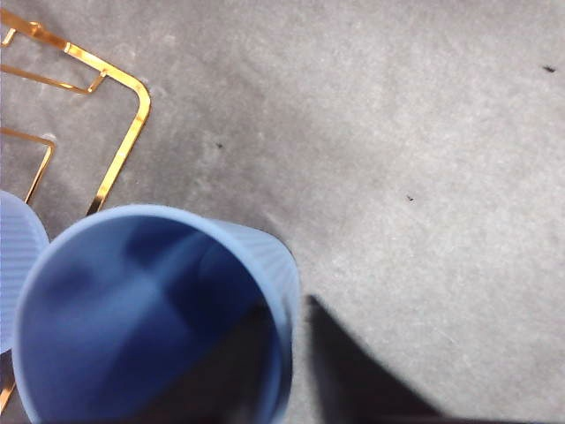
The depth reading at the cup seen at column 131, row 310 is sixteen centimetres.
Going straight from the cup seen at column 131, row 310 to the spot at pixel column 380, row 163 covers thirteen centimetres.
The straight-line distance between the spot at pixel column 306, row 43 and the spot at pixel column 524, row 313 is seventeen centimetres.
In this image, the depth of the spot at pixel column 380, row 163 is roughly twenty centimetres.
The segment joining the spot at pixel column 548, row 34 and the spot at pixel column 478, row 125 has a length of five centimetres.
